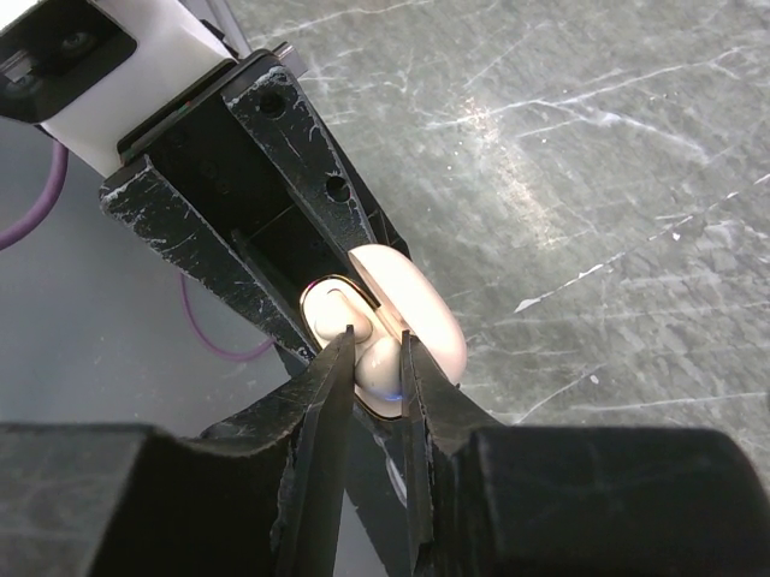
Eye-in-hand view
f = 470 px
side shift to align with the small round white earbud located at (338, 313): 12 millimeters to the left
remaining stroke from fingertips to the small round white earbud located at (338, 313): 9 millimeters
